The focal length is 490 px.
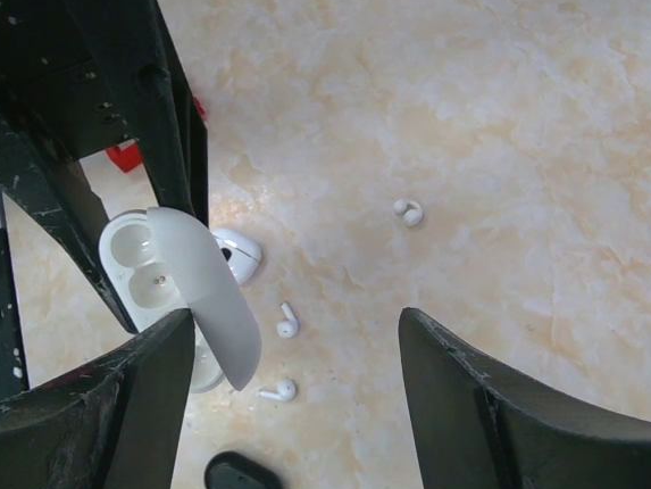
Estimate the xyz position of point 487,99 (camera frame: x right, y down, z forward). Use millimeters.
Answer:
(159, -142, 488)

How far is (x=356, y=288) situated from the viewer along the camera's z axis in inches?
17.36

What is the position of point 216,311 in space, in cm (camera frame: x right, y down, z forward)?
(-3.3, 2.0, 14.9)

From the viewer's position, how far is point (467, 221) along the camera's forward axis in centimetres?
45.4

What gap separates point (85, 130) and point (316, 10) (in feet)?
1.365

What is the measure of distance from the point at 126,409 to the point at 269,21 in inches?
20.42

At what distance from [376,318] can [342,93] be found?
0.229 meters

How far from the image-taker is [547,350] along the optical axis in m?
0.417

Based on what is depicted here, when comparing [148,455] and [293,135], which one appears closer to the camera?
[148,455]

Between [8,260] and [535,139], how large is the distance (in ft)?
1.717

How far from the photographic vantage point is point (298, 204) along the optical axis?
18.40 inches

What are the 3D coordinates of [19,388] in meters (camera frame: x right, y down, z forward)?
(-0.275, 0.129, 0.429)

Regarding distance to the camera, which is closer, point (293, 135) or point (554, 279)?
point (554, 279)

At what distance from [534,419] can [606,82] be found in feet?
1.694

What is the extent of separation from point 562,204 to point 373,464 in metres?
0.285

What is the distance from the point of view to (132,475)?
0.299ft

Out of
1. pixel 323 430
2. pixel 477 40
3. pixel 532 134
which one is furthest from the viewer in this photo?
pixel 477 40

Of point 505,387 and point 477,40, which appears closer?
point 505,387

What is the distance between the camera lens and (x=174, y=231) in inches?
5.76

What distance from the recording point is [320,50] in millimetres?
515

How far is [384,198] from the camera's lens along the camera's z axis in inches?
18.28

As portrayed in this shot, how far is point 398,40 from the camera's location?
513mm

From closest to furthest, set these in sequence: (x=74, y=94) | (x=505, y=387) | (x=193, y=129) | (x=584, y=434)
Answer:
1. (x=584, y=434)
2. (x=505, y=387)
3. (x=74, y=94)
4. (x=193, y=129)
